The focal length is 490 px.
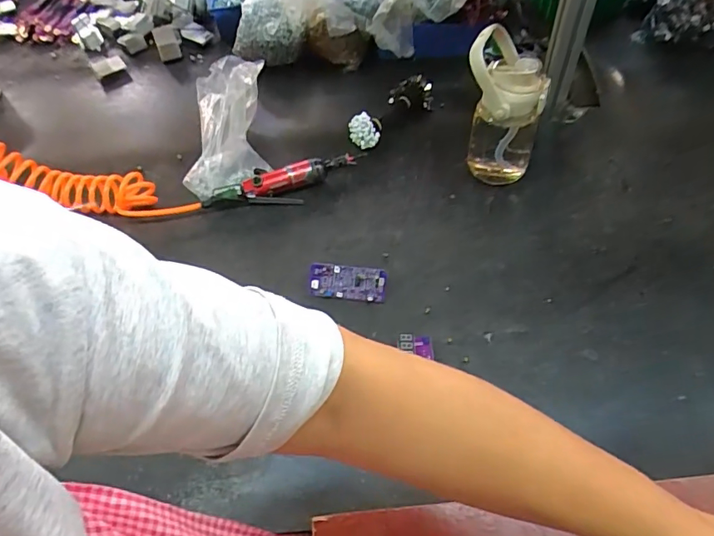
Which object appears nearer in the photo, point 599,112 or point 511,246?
point 511,246

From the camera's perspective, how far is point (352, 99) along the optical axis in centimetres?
98.9

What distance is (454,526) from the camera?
48.3 cm

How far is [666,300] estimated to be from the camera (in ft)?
2.206

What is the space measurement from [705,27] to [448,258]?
2.473ft

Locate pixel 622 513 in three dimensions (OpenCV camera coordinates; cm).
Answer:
(15.5, 14.3, 28.4)

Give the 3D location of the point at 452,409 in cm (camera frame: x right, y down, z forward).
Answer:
(5.9, 8.7, 30.2)

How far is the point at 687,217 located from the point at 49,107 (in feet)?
4.047

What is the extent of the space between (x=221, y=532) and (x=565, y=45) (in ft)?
2.851

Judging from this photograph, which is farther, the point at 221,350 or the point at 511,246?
the point at 511,246

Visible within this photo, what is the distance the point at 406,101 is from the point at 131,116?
57.1 cm

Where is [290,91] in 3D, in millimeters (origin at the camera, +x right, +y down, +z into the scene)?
(-144, -382, 1058)

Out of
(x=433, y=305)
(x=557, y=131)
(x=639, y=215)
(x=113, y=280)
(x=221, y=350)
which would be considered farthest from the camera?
(x=557, y=131)

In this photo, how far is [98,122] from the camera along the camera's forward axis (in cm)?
103.0

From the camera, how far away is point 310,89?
106.0 cm

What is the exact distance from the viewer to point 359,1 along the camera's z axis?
965 millimetres

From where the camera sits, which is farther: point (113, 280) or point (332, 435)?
point (332, 435)

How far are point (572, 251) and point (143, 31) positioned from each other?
98.7cm

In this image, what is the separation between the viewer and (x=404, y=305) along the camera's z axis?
688 millimetres

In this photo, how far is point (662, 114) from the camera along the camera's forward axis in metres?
0.999

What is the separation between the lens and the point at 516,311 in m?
0.672

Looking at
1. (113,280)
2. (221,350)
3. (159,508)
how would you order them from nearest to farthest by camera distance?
(113,280)
(221,350)
(159,508)

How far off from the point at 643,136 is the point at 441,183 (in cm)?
40.1
